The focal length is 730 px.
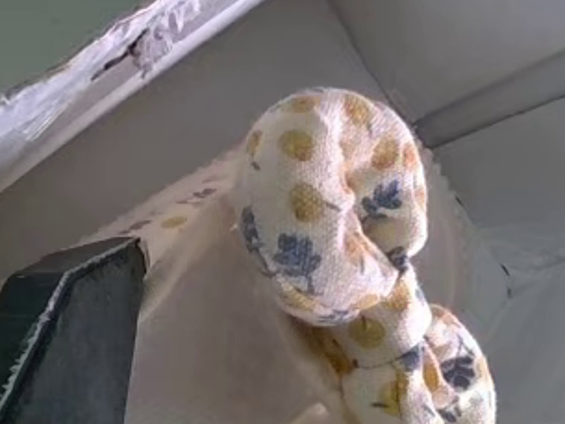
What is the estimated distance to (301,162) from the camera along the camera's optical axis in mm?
96

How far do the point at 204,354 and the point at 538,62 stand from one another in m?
0.158

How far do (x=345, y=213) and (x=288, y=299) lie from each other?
0.045 ft

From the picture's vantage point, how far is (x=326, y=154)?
97mm

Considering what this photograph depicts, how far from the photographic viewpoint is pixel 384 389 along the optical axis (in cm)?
10.5

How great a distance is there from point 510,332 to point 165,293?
179 mm

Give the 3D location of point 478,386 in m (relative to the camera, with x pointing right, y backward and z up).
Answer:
(0.031, -0.112, -0.027)

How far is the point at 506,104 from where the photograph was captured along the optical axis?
240mm

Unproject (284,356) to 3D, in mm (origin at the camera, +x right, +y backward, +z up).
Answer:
(0, -112, -22)

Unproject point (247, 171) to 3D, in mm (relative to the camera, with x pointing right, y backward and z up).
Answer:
(-5, -100, 5)

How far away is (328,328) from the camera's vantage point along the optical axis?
4.08 inches

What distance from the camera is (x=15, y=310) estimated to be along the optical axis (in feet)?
0.244

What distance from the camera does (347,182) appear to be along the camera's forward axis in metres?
0.100

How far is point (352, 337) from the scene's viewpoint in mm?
104

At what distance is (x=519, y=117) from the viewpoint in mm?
240
